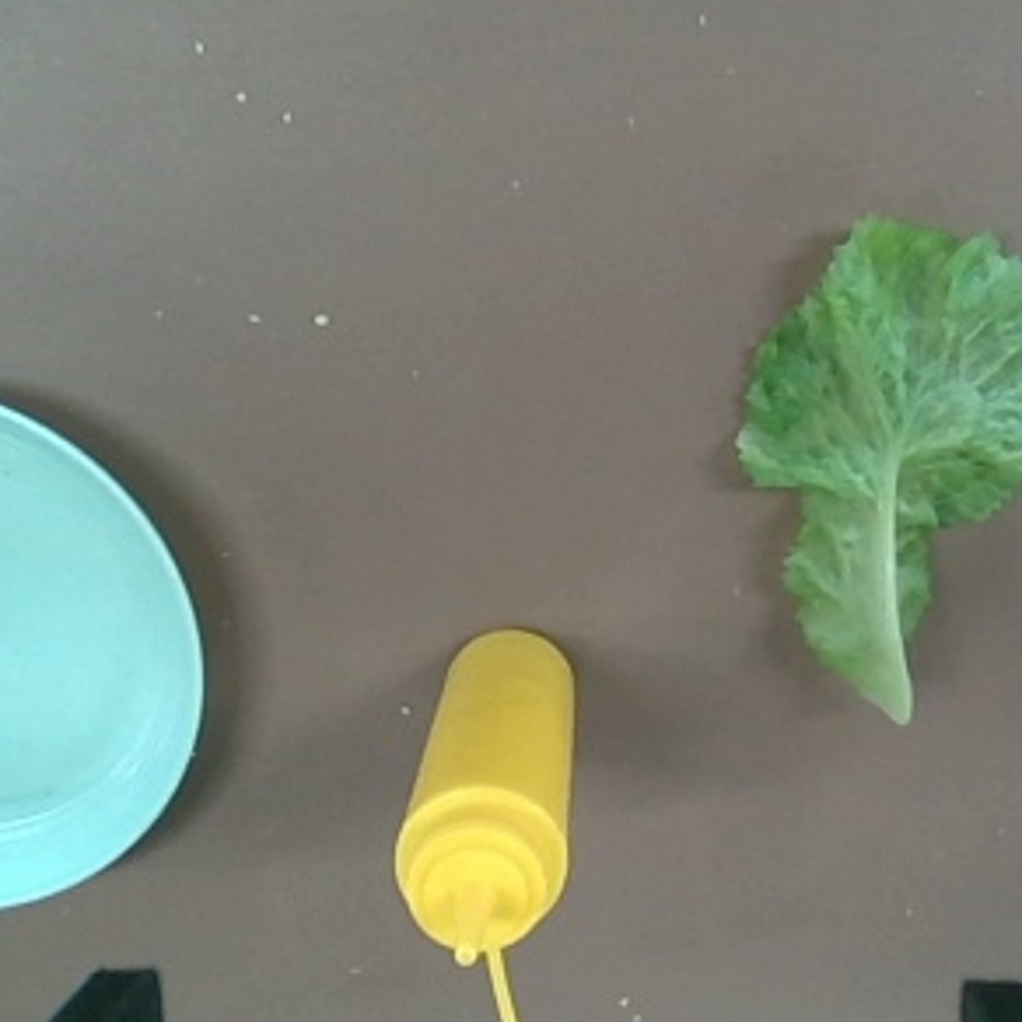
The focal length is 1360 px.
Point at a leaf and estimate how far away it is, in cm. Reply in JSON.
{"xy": [911, 425], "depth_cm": 46.7}
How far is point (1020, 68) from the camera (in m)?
0.455
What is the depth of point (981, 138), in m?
0.461
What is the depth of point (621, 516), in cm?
49.1
